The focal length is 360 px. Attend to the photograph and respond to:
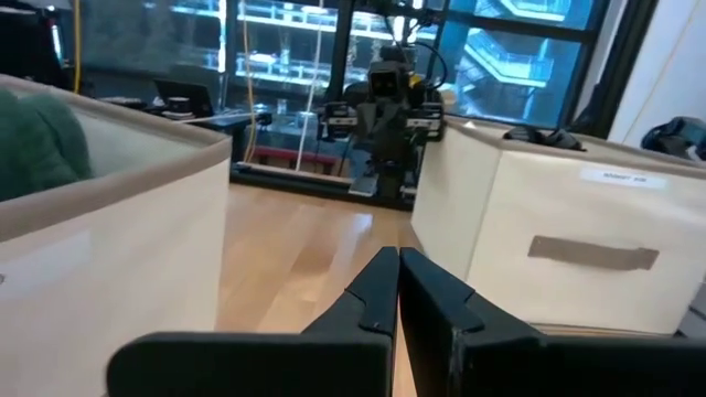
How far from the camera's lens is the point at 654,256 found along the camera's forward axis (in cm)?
42.8

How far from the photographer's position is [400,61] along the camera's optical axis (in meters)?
0.547

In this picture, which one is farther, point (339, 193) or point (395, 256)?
point (339, 193)

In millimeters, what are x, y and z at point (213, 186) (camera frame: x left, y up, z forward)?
(84, 9, 209)

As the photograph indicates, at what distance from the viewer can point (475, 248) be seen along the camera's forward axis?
37.2 centimetres

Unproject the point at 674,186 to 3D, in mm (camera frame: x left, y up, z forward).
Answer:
(-352, 17, 390)

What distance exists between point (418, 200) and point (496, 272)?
9.50 inches

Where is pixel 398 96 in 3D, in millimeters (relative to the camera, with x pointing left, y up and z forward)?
(-64, 159, 537)

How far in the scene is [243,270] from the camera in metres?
0.433

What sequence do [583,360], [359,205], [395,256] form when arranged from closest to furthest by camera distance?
1. [583,360]
2. [395,256]
3. [359,205]

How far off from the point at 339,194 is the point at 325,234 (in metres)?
0.171

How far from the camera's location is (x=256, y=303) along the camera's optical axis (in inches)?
14.88

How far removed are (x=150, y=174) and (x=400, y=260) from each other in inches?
4.92

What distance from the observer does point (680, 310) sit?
46.1cm

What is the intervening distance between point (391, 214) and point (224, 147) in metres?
0.494

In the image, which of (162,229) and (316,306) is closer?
(162,229)

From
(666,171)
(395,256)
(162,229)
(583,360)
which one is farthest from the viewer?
(666,171)

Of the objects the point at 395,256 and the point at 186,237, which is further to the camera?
the point at 186,237

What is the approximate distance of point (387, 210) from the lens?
692 mm

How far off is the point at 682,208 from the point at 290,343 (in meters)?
0.529

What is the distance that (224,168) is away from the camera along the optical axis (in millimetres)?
214

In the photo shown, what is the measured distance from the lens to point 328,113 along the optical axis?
0.570 meters

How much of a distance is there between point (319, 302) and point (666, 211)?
1.338 feet
